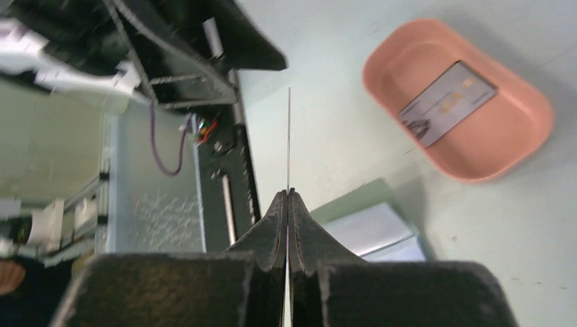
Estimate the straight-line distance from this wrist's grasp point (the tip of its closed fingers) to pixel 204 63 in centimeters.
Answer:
13.7

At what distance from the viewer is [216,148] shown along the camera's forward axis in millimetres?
540

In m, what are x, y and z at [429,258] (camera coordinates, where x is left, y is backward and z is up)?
(-0.143, -0.302, -0.098)

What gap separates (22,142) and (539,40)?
2.328m

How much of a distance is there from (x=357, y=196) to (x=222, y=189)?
273mm

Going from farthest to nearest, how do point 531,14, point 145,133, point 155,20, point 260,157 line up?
point 145,133 > point 260,157 > point 531,14 > point 155,20

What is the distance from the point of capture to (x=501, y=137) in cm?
28.7

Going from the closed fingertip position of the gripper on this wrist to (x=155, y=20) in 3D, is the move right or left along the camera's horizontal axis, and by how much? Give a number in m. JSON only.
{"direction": "left", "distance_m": 0.100}

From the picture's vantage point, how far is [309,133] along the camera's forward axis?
43.0 cm

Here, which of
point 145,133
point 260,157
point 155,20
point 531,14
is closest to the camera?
point 155,20

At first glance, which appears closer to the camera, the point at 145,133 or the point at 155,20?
the point at 155,20

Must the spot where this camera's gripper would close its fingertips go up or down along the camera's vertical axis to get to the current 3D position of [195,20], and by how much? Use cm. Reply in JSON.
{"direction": "up", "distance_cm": 15.0}

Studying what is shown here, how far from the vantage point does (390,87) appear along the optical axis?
0.362 meters

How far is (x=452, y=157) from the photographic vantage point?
12.20 inches

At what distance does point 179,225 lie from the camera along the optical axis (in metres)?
0.569

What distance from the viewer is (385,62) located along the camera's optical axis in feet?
1.180

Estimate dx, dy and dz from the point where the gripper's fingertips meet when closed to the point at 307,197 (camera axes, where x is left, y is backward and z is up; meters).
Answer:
(-0.025, -0.261, -0.030)

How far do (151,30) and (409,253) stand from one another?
1.019 ft

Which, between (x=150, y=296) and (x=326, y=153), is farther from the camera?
(x=326, y=153)

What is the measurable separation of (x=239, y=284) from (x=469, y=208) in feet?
1.057

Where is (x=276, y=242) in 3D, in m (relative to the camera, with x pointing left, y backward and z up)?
(0.004, -0.083, -0.022)

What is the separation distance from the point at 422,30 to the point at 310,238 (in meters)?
0.333

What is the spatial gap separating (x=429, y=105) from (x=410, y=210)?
121 mm

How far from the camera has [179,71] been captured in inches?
9.35

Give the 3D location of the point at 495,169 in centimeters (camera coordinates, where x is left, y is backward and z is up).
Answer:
(-20.0, -28.5, -0.6)

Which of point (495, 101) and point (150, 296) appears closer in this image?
point (150, 296)

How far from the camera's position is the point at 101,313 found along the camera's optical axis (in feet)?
0.096
